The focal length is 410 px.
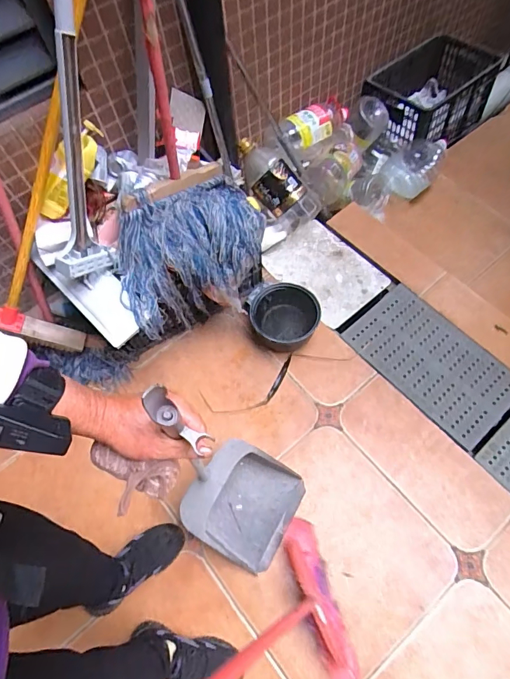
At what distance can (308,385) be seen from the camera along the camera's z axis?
117.8 centimetres

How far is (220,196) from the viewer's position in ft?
3.644

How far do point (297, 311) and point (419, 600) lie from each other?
0.789 meters

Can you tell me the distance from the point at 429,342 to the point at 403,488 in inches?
17.40

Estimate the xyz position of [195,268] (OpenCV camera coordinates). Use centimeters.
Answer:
(-15.0, -17.9, 104.2)

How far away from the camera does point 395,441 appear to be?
42.99 inches

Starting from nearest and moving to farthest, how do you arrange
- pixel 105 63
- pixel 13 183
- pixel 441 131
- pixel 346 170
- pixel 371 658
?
pixel 371 658, pixel 13 183, pixel 105 63, pixel 346 170, pixel 441 131

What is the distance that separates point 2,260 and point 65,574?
88.3 cm

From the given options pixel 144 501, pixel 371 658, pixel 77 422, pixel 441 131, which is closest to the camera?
pixel 77 422

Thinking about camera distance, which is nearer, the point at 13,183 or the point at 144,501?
the point at 144,501

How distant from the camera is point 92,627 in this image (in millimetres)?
906

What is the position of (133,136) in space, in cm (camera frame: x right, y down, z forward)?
(-42.1, -70.9, 144.5)

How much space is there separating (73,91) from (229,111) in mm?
726

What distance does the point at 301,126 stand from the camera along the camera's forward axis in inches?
62.99

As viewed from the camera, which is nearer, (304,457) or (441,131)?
(304,457)

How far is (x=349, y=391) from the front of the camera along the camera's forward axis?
3.810 ft

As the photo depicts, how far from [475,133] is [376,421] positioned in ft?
4.428

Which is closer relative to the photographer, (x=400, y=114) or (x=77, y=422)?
(x=77, y=422)

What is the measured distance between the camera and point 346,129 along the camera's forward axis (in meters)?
1.657

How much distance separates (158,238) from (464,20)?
173.4cm

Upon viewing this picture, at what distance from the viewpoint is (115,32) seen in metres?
1.207

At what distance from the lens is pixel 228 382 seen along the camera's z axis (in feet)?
3.931

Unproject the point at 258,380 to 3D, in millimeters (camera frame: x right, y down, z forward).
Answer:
(10, 120, 1192)
